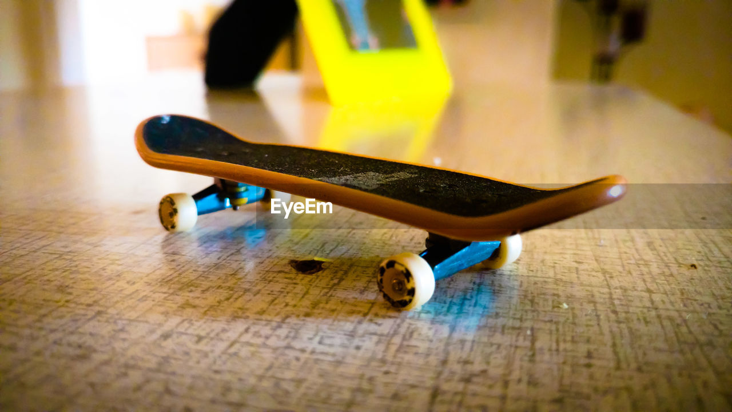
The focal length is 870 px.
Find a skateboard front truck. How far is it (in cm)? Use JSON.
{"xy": [439, 264], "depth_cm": 13.2}
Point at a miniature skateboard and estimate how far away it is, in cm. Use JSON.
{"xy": [366, 188], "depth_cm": 13.7}
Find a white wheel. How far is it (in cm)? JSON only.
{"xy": [406, 281], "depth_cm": 12.8}
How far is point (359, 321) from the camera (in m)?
0.127
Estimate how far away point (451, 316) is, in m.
0.129
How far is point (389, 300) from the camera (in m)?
0.130
